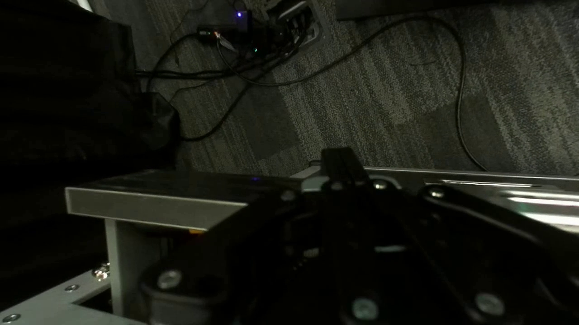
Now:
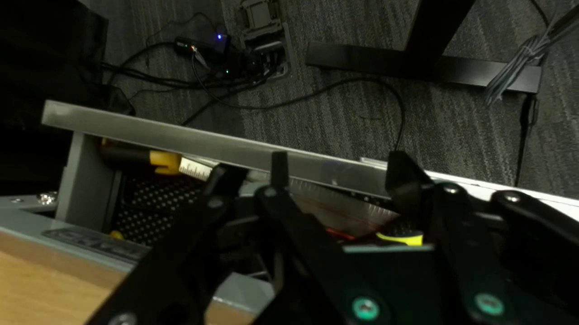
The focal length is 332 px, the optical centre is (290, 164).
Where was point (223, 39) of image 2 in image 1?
[244, 16]
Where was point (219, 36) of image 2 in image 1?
[239, 14]
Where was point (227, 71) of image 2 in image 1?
[255, 50]
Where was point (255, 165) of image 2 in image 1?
hidden
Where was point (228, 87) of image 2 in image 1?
[261, 66]
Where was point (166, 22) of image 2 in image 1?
[183, 13]
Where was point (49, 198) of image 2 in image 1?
[104, 274]
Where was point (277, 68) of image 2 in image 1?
[307, 32]
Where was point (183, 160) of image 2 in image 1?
hidden
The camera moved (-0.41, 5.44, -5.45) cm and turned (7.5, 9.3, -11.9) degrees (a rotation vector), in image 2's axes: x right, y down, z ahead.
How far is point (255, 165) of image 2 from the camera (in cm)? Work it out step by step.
Match in image 1: hidden, so can't triangulate
Depth: about 21.3 cm
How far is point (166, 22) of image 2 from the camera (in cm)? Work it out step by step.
Match in image 1: (183, 13)
Lens distortion: small
With the camera's turn undone = (183, 13) rotated by (-7.5, -9.3, 11.9) degrees = (158, 31)
Shift in y = 31 - 22 = 9 px, too small to triangulate
Depth: about 116.9 cm
